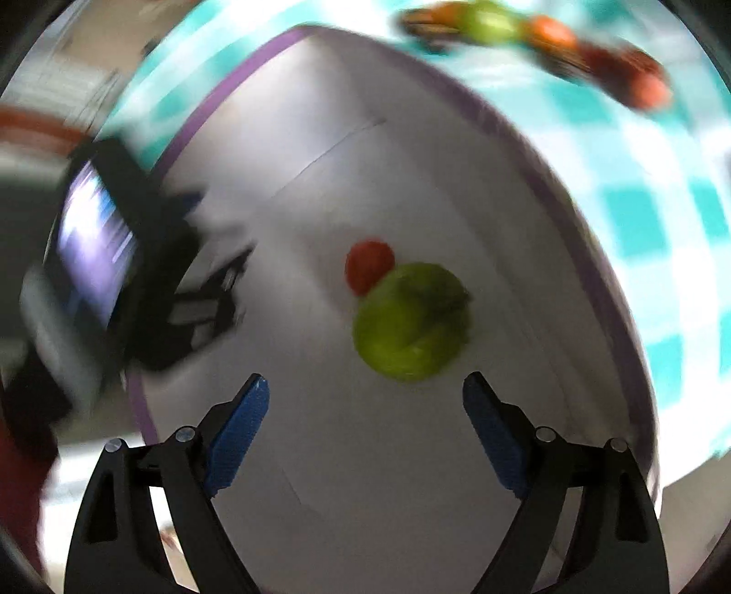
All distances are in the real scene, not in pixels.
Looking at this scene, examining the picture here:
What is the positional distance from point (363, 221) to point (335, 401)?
0.14 meters

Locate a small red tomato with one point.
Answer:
(368, 265)

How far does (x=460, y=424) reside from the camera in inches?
6.68

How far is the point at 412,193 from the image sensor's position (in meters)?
0.19

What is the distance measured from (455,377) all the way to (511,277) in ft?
0.24

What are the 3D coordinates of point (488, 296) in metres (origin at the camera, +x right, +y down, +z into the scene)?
(0.078, -0.004, 0.169)

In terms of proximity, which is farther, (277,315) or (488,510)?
(277,315)

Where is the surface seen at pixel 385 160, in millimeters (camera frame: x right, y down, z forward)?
(14, -114, 204)

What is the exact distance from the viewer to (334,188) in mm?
222

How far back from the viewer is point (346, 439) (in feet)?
0.67

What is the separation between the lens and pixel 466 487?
16.2 centimetres

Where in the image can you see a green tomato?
(411, 320)

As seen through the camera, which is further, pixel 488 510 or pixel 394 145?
pixel 394 145

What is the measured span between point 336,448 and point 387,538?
0.329ft

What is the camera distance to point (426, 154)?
0.615 ft

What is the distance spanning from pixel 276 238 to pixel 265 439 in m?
0.19

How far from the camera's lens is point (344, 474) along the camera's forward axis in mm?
201

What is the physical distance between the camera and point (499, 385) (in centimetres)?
16.2

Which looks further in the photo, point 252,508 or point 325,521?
point 252,508
